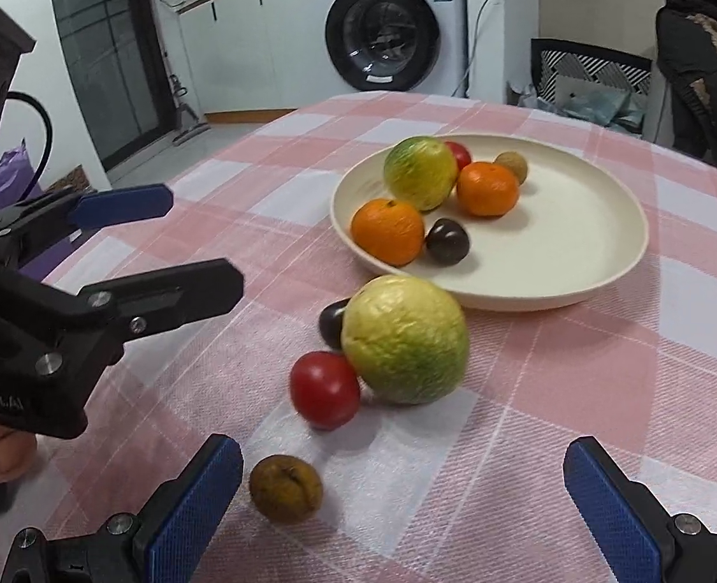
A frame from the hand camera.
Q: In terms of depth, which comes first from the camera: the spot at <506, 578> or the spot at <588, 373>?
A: Checking the spot at <506, 578> against the spot at <588, 373>, the one with less depth is the spot at <506, 578>.
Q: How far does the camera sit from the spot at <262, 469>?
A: Looking through the camera, the spot at <262, 469> is about 119mm away.
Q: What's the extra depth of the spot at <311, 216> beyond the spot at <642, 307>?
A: The depth offset of the spot at <311, 216> relative to the spot at <642, 307> is 110mm.
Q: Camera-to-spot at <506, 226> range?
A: In this image, the depth of the spot at <506, 226> is roughly 234mm.
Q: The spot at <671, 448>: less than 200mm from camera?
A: Yes
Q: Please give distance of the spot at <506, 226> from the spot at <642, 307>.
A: The actual distance between the spot at <506, 226> and the spot at <642, 307> is close to 98mm.
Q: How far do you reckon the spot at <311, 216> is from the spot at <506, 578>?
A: Measured in 3D, the distance from the spot at <311, 216> to the spot at <506, 578> is 252mm.
